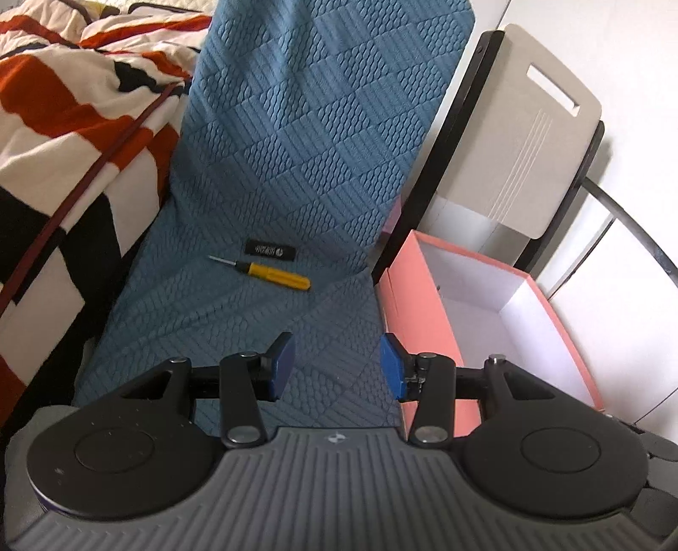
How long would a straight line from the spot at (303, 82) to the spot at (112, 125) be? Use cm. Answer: 27 cm
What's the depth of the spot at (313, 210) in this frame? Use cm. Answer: 50 cm
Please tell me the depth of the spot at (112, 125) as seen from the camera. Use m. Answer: 0.29 m
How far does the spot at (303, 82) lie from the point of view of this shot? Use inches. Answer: 15 in
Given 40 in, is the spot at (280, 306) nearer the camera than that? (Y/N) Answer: Y
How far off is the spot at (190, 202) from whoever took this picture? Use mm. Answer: 448 mm
